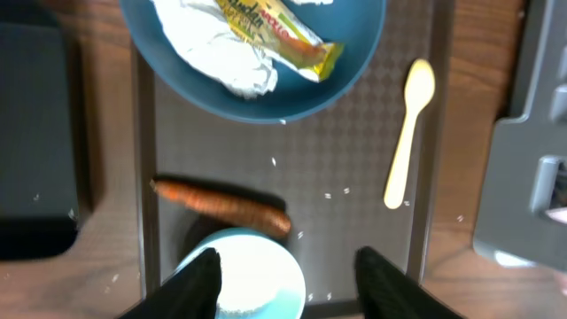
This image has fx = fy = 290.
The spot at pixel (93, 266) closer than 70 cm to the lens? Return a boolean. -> True
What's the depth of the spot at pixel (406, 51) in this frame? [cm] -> 29.7
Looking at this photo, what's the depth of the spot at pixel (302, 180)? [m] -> 0.292
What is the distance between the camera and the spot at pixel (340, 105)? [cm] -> 28.9
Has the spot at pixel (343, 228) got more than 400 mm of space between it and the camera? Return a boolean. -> False
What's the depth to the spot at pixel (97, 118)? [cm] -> 24.4
